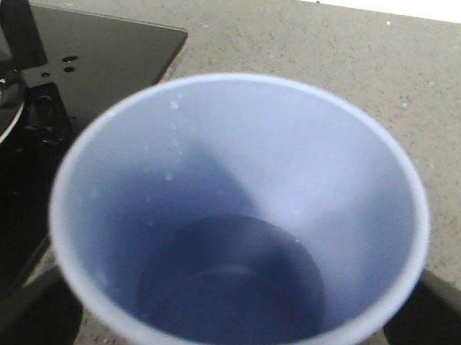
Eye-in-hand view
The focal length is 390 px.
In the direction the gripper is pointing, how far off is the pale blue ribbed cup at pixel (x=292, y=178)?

Measured along the approach axis, the fingertips are short of the pale blue ribbed cup at pixel (x=292, y=178) by 27 mm.

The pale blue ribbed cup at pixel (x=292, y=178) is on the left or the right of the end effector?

Measured against the claw, the pale blue ribbed cup at pixel (x=292, y=178) lies right.

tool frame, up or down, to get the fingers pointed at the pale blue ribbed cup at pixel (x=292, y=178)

In the tool frame, the vertical direction toward the pale blue ribbed cup at pixel (x=292, y=178) is up.

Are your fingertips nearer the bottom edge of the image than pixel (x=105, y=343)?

No.

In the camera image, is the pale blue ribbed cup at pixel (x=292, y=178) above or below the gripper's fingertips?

In the camera image, the pale blue ribbed cup at pixel (x=292, y=178) is above the gripper's fingertips.

